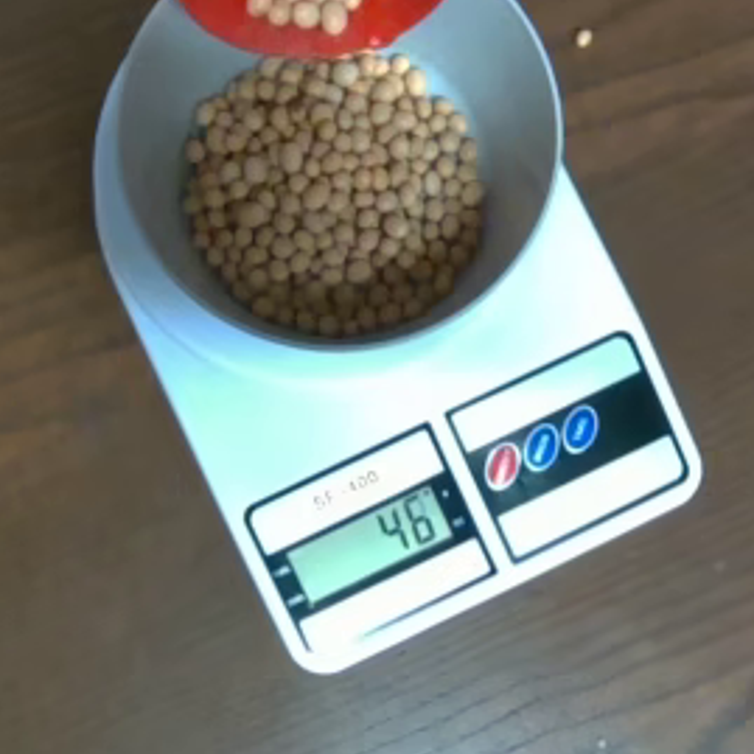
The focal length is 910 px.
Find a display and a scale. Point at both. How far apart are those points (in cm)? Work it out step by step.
Display: pixel (393, 533), depth ≈ 30.0 cm
Scale: pixel (427, 461), depth ≈ 29.9 cm
Difference across the image ≈ 2.6 cm
Depth difference = 30.0 - 29.9 = 0.1 cm
Straight-line distance = sqrt(difference across the image^2 + depth difference^2) = sqrt(2.6^2 + 0.1^2) = 2.6 cm
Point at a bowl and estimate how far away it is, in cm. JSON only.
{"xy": [475, 51], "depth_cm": 26.5}
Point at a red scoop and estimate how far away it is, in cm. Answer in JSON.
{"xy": [259, 37], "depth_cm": 21.6}
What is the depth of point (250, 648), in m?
0.314
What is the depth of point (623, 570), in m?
0.319
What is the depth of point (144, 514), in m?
0.317
